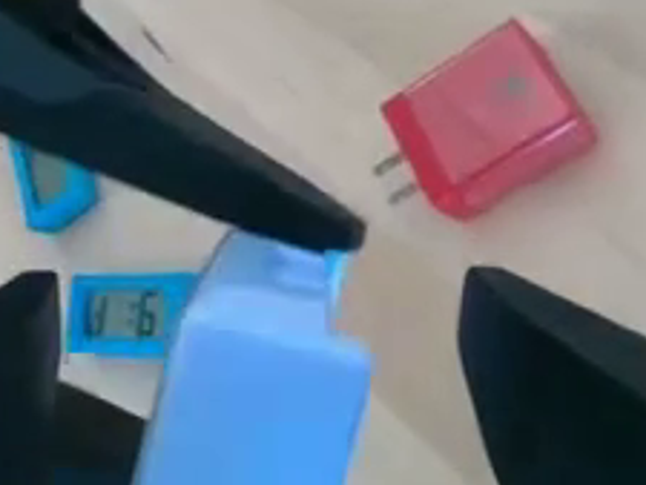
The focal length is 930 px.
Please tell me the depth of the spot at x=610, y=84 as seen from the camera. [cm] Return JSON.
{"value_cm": 32.7}
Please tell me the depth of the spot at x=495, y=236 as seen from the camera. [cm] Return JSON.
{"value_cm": 33.8}
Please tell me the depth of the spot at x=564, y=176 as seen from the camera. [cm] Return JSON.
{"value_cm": 33.0}
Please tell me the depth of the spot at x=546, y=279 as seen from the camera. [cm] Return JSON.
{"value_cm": 32.7}
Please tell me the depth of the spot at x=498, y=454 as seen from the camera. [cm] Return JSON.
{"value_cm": 10.3}
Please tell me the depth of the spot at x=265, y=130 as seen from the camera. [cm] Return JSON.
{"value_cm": 39.3}
